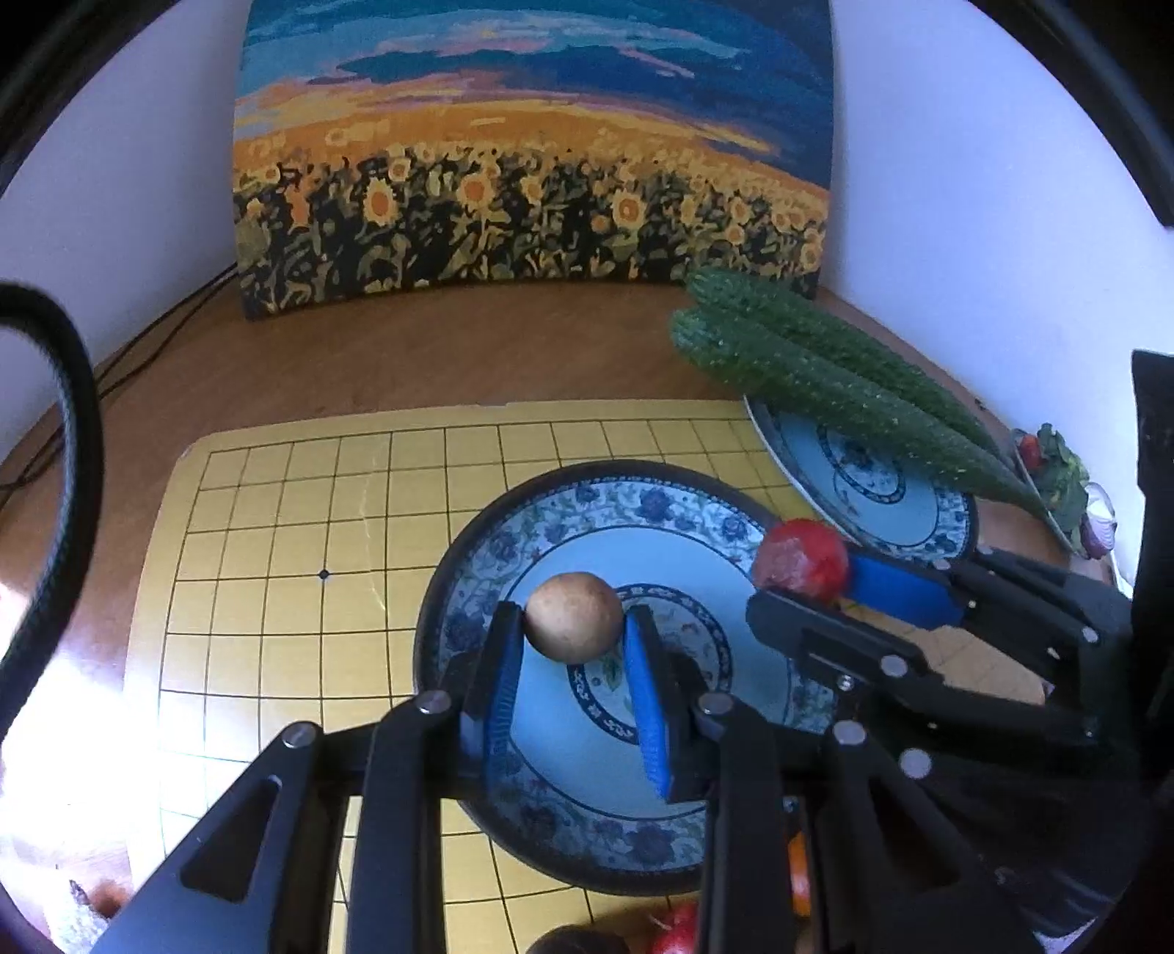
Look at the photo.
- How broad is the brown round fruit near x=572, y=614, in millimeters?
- About 26 mm
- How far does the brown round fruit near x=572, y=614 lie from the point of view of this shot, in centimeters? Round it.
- About 11 cm
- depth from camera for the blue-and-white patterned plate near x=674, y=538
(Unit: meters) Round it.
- About 0.17 m
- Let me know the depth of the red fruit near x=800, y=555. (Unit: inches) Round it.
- About 4 in
